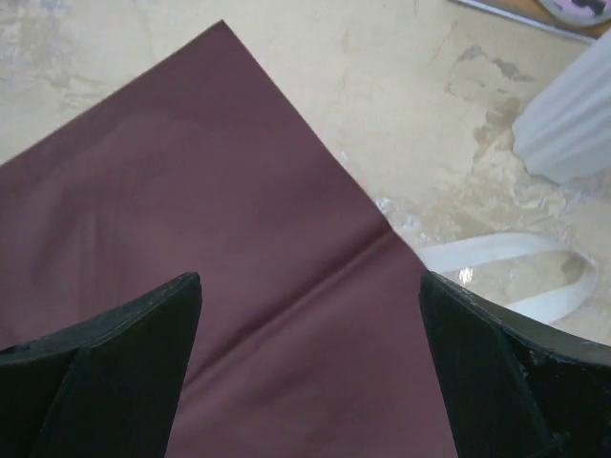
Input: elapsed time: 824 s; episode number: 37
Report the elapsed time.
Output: The elapsed time is 824 s.
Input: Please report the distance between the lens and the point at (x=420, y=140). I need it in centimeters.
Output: ~34.8cm
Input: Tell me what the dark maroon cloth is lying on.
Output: The cloth is lying on a pale, stained surface.
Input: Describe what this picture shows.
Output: A dark maroon cloth lies on a pale, stained surface between two dark gripper fingers, with a white strap and a whitish object off to the right.
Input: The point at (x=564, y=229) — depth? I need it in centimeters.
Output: ~33.0cm
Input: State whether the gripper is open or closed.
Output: It is open.
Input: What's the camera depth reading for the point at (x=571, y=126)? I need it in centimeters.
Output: ~26.4cm
